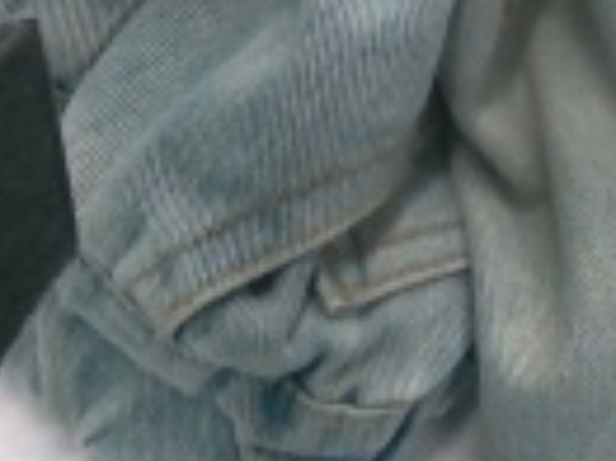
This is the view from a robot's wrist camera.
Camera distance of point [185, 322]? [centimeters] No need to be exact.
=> 16 centimeters
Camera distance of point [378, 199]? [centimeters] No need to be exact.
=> 15 centimeters
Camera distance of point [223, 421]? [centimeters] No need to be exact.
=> 18 centimeters
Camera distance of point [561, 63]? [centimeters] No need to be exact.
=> 16 centimeters
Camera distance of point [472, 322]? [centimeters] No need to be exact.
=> 17 centimeters
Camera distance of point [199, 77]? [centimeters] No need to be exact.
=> 16 centimeters
